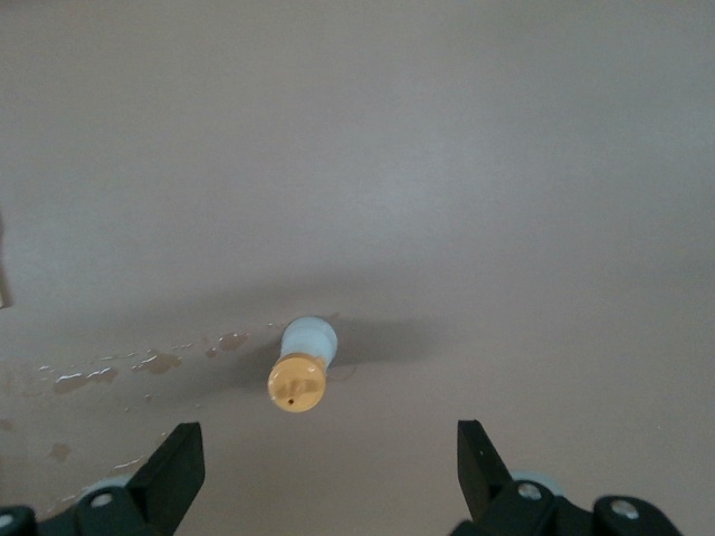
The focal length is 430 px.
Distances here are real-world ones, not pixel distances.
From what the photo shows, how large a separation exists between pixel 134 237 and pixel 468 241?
42.6 cm

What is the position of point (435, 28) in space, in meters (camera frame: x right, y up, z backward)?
(0.094, 0.303, -0.538)

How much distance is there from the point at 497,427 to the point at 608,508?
527mm

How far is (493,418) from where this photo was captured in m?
0.581

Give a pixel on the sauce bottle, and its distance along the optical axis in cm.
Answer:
(299,374), 41.0 cm

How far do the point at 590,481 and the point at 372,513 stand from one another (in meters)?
0.305

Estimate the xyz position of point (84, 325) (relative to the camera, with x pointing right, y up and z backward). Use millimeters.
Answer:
(-355, -72, -552)

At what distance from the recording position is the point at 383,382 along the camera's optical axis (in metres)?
0.572

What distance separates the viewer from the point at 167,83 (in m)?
0.531

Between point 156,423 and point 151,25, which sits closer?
point 151,25

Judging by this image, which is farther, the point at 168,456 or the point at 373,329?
the point at 373,329

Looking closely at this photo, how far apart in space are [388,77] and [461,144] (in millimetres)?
125

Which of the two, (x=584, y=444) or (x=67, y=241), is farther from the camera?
(x=584, y=444)

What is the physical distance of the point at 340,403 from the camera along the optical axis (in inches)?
22.53

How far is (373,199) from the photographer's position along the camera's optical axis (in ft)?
1.810

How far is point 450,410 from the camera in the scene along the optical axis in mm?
578

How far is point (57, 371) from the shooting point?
0.555m

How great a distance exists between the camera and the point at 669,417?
59.0cm
